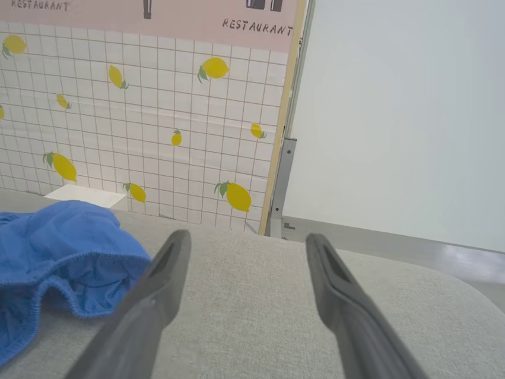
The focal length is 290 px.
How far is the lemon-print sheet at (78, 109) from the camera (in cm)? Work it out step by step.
True size ≈ 47.3 cm
Edges: (70, 183), (88, 28)
Size in the image = √((88 - 70)² + (183 - 28)²) = 156 px
Distance from the camera = focal length · true size / size in the image = 290 · 47.3 / 156 = 87.9 cm
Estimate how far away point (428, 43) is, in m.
0.821
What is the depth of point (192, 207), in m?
0.954
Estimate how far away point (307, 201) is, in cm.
108.1
